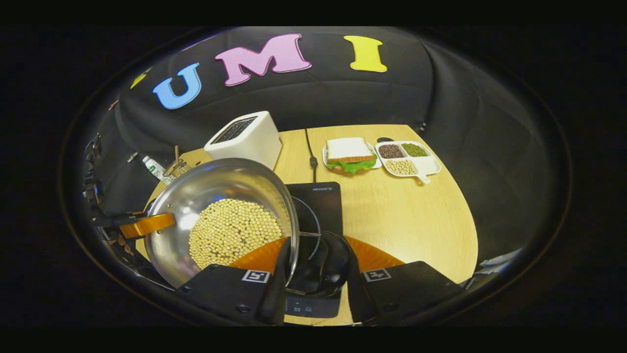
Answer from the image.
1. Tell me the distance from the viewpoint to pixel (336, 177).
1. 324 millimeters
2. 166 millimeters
1. 324 millimeters
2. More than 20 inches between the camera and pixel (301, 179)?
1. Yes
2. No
2. No
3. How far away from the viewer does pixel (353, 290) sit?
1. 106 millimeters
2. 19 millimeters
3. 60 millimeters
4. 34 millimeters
3. 60 millimeters
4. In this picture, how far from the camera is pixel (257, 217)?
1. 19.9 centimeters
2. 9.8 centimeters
1. 19.9 centimeters
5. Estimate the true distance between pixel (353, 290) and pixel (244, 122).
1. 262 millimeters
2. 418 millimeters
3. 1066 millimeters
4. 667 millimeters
2. 418 millimeters
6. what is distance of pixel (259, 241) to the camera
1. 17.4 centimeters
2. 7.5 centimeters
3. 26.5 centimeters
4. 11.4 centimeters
1. 17.4 centimeters
